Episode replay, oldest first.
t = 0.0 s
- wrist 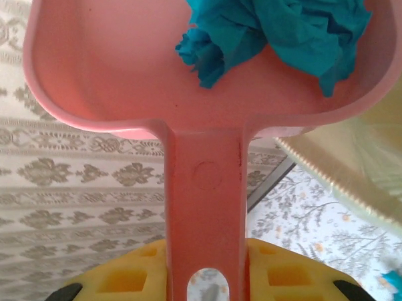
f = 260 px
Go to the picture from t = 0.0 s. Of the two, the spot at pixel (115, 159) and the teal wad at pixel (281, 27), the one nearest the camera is the teal wad at pixel (281, 27).
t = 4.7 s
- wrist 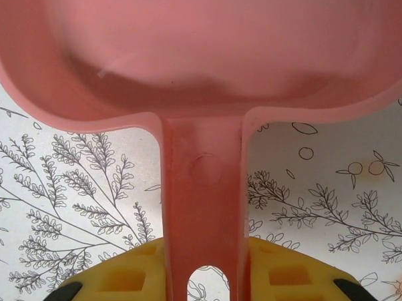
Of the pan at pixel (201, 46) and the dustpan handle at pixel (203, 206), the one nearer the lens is the dustpan handle.
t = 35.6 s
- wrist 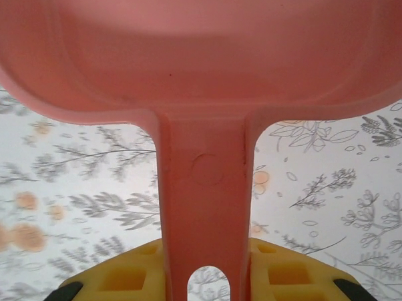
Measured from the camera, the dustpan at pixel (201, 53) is 9.8cm away.
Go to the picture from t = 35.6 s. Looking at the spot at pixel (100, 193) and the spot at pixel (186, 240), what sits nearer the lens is the spot at pixel (186, 240).
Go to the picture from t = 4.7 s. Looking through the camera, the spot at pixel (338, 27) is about 9.9cm away.
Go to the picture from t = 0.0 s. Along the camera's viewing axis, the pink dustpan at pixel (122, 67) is 12.3cm out.
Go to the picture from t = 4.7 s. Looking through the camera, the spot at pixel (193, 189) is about 7.4cm away.
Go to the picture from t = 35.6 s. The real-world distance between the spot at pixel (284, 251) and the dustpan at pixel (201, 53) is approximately 7.5cm.
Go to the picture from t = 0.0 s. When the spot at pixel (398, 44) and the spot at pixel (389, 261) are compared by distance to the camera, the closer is the spot at pixel (398, 44).
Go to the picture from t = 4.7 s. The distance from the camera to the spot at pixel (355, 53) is 9.9cm.
